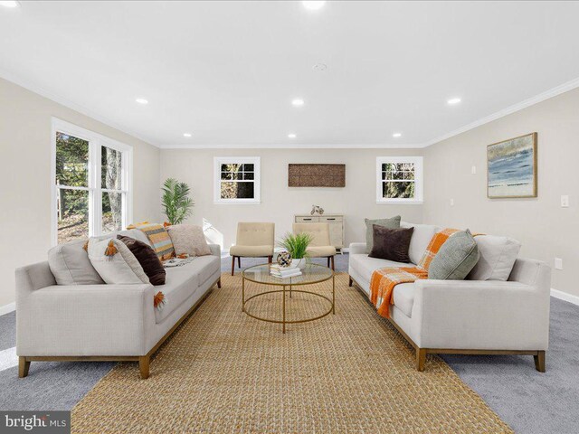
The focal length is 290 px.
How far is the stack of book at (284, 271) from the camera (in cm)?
278.9
